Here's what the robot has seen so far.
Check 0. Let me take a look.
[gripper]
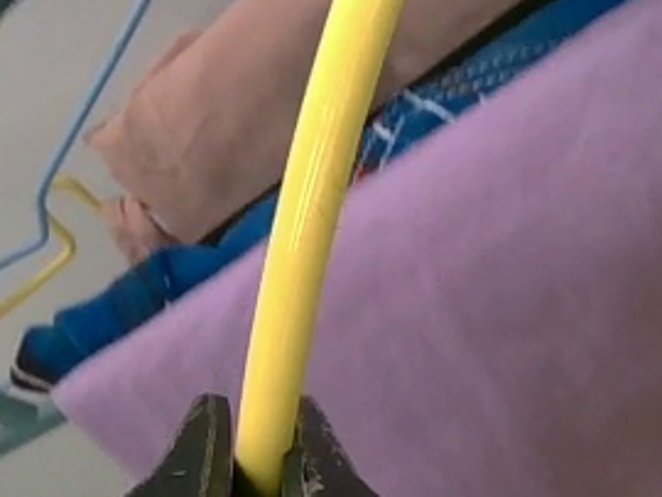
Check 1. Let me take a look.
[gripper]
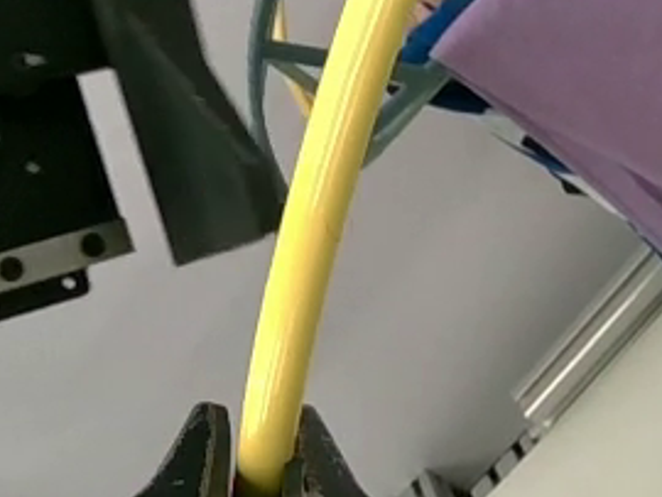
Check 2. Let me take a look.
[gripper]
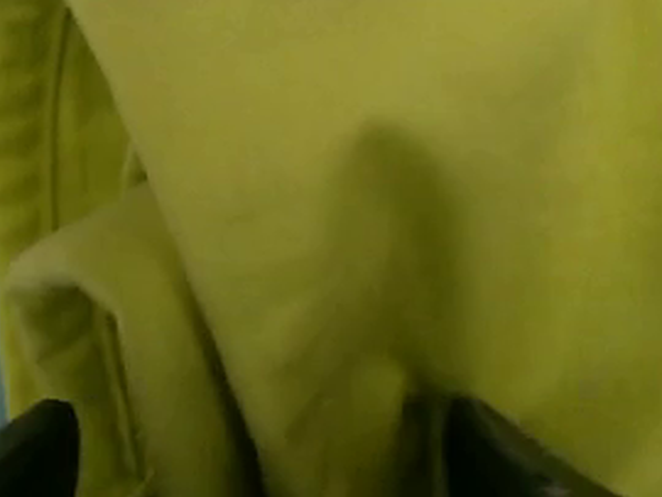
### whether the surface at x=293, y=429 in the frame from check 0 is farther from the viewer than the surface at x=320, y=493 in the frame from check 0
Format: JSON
{"value": true}

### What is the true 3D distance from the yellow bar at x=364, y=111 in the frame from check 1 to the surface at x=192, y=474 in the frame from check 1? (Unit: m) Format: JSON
{"value_m": 0.045}

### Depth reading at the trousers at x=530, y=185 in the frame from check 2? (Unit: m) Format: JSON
{"value_m": 0.149}

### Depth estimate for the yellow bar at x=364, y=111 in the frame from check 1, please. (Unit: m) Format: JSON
{"value_m": 0.101}

